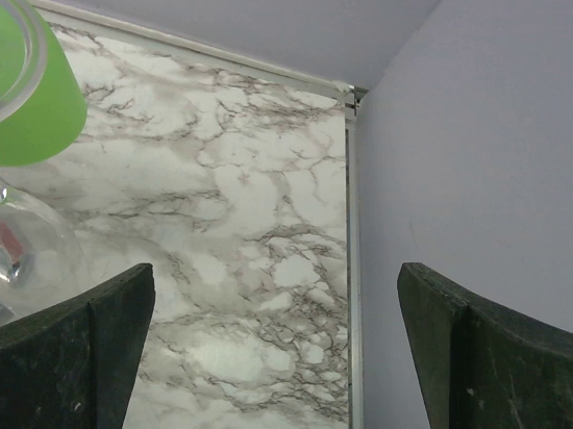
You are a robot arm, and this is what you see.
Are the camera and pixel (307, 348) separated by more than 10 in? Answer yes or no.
yes

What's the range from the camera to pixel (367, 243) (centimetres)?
56.0 cm

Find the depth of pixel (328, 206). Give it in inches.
21.5 in

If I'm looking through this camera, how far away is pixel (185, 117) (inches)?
20.5 in

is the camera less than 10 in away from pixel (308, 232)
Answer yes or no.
no

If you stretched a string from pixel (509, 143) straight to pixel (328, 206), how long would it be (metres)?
0.239 m

